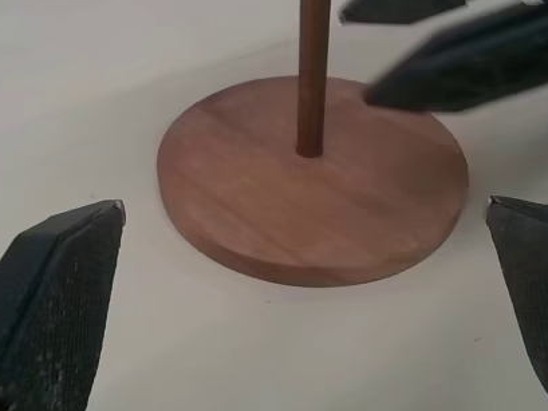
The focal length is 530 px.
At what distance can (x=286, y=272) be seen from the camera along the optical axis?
0.196 m

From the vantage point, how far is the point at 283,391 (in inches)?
6.70

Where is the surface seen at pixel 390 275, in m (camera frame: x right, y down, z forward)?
(0.044, 0.026, 0.204)

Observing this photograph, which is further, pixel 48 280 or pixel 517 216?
pixel 517 216

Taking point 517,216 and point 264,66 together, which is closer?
point 517,216

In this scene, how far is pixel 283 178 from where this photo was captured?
8.98 inches

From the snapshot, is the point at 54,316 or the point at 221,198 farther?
the point at 221,198

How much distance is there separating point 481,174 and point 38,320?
229mm

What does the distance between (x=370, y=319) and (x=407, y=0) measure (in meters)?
0.132

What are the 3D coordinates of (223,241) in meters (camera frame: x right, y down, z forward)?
(-0.019, 0.013, 0.201)

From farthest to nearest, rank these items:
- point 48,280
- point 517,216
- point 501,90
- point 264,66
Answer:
point 264,66, point 501,90, point 517,216, point 48,280

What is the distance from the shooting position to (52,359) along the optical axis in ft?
0.230

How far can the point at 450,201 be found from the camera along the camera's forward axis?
221 millimetres

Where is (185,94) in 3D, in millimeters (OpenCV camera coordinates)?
(-51, -65, 304)

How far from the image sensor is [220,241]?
0.659 ft

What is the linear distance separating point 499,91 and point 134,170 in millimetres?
164

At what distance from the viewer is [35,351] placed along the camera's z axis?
0.214 feet

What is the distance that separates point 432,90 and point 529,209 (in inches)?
2.97

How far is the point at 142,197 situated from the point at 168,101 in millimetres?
83

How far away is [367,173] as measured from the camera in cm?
23.2

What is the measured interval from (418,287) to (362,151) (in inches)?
2.74

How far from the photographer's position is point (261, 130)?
0.834 ft

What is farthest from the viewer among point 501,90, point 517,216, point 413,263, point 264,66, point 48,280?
point 264,66
